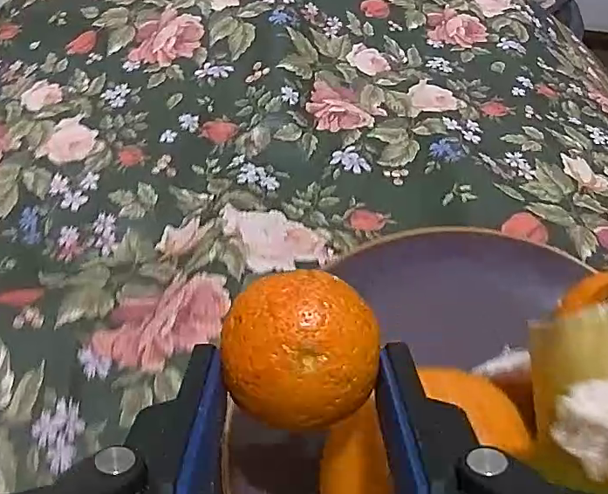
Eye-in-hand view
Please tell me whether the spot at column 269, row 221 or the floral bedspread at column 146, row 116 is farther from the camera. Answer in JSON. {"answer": "floral bedspread at column 146, row 116"}
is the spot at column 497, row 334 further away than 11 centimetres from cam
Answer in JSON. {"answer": true}
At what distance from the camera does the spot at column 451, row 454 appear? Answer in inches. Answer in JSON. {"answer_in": 3.2}
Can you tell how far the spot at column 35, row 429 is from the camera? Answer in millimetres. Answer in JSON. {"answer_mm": 169}
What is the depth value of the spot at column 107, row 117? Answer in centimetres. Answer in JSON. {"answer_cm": 34.4}
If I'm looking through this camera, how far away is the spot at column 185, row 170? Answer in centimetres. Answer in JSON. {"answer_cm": 31.5}
